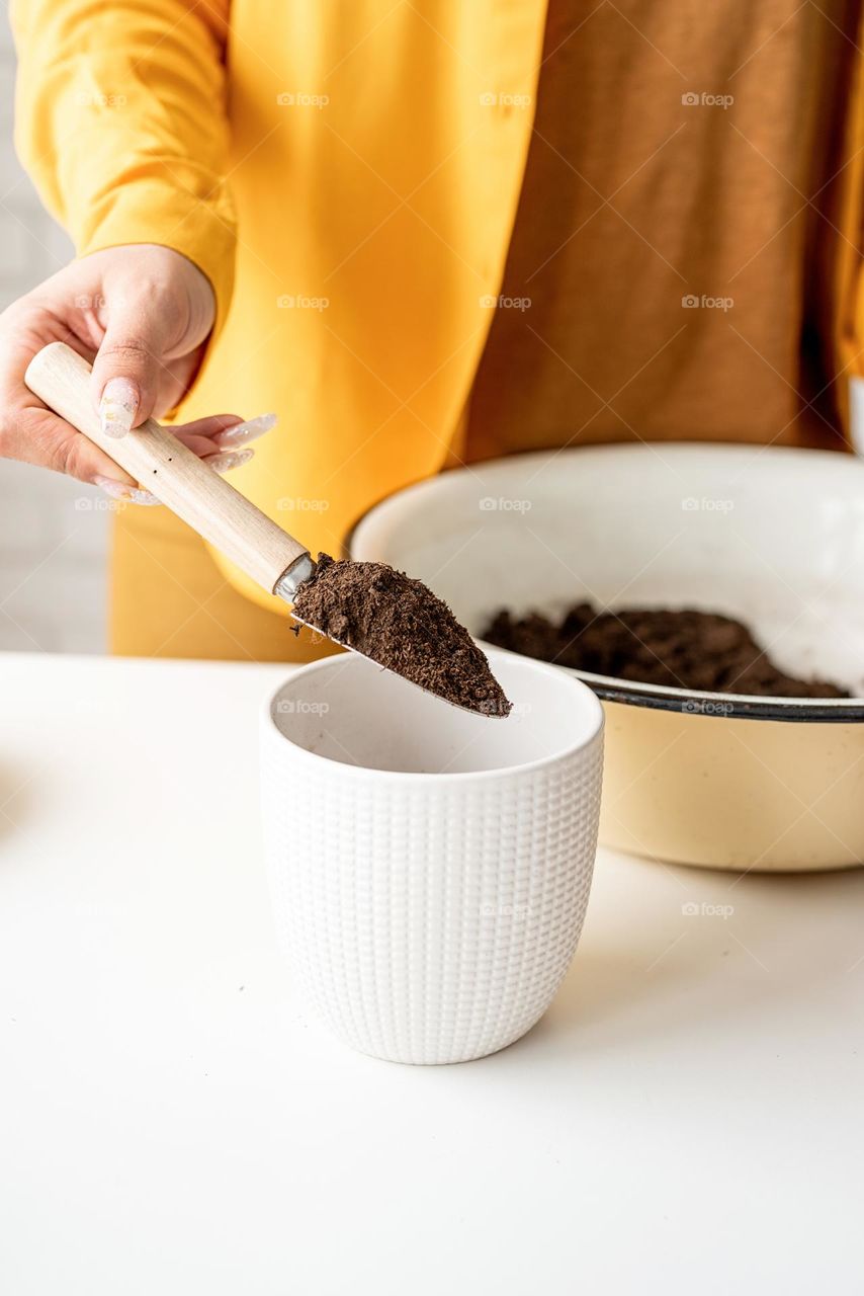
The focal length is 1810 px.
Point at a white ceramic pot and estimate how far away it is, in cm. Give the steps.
Position in the image: (429, 851)
Opposite edges: (425, 695), (437, 1060)
Size in pixels = √((437 − 425)² + (1060 − 695)²) = 365 px
True size ≈ 13.2 cm
Distance from the camera = focal length × true size ÷ size in pixels = 1810 × 13.2 ÷ 365 = 65.5 cm
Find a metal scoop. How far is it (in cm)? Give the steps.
Position in the image: (184, 486)
Opposite edges: (32, 357), (491, 712)
Size in pixels = √((491 − 32)² + (712 − 357)²) = 580 px
True size ≈ 22.5 cm
Distance from the camera = focal length × true size ÷ size in pixels = 1810 × 22.5 ÷ 580 = 70.2 cm
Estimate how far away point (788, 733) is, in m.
0.72
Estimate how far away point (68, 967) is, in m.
0.74
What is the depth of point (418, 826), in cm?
63.0
